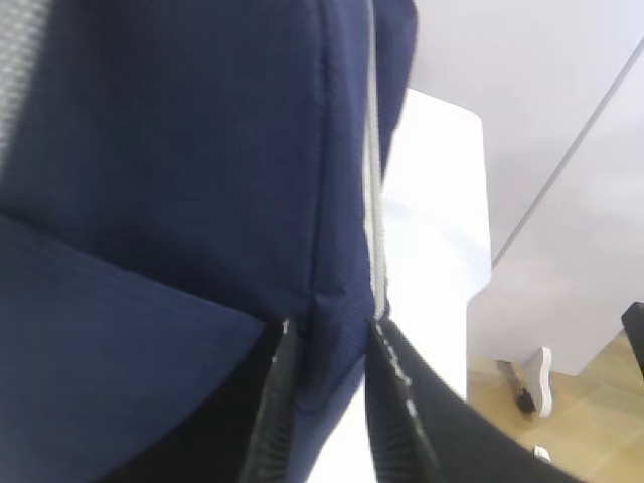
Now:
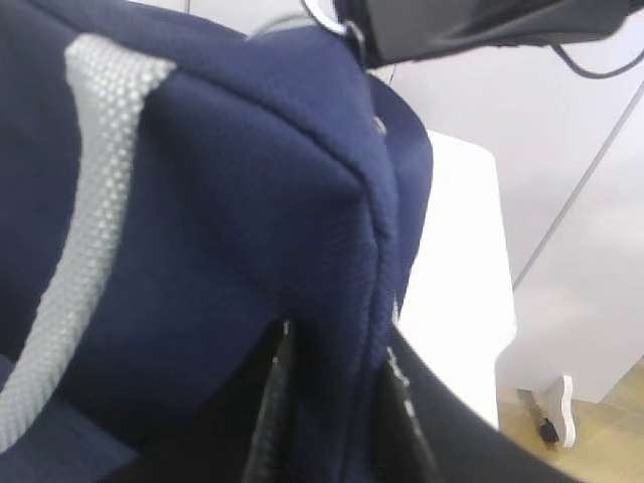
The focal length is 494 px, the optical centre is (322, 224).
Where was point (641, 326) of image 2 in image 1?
[620, 300]
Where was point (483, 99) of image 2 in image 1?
[472, 64]
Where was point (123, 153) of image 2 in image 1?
out of view
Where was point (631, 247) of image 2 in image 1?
[613, 219]
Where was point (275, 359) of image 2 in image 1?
on the gripper
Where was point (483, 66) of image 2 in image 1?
[473, 30]
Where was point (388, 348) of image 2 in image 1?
on the gripper
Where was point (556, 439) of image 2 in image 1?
[533, 409]
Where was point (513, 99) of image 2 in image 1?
[503, 65]
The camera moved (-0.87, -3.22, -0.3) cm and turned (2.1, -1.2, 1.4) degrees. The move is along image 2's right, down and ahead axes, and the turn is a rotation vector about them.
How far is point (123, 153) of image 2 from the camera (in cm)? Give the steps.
In image 1: out of view, so can't triangulate
Depth: about 10.7 cm
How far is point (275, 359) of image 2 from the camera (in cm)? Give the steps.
In image 1: it moves with the camera, so can't triangulate
Depth: about 9.4 cm
